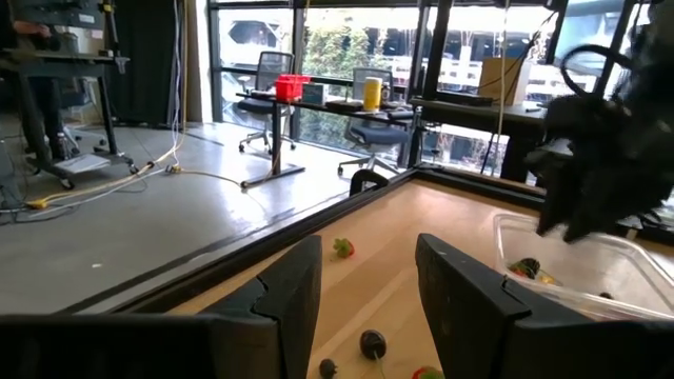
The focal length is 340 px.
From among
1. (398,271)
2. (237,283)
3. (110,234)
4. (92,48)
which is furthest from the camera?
(92,48)

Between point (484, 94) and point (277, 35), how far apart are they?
3.415 m

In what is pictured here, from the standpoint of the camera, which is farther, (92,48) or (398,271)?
(92,48)

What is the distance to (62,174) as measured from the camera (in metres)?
2.456

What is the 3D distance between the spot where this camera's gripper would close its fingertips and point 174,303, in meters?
0.292

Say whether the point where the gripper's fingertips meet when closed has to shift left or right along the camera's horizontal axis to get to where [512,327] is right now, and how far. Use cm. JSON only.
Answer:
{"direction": "right", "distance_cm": 1.9}

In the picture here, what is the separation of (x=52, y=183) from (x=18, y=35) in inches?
40.03

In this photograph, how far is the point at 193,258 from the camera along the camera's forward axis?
5.870 feet

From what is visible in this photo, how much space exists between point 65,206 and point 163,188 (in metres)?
0.609

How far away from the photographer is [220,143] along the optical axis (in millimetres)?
3921

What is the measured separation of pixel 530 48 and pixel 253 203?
197.6cm

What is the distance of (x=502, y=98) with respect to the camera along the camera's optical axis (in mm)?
1015

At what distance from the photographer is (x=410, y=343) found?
31.2 centimetres

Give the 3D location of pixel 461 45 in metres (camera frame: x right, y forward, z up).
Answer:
(0.986, 2.743, 1.195)

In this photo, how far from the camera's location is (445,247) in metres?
0.093

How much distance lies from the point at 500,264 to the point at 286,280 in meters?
0.328

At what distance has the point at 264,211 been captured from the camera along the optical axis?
239.8cm

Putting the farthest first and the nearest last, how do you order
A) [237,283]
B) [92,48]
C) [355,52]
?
[355,52], [92,48], [237,283]

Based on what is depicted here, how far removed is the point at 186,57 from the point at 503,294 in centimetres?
458.4

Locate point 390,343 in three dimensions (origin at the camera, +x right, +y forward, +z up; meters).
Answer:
(0.046, 0.310, -0.138)

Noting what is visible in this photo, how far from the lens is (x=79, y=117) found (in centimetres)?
358.7

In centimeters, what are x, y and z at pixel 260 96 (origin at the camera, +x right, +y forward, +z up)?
(-59.2, 254.0, 72.4)

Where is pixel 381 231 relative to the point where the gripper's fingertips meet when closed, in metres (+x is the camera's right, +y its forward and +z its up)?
(0.054, 0.413, -0.039)

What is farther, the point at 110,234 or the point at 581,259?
the point at 110,234

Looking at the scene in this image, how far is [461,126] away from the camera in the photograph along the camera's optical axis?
1.048 metres

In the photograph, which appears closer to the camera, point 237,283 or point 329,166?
point 237,283

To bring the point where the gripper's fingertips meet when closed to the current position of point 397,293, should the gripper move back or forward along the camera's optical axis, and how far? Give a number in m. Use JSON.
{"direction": "forward", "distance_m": 0.272}
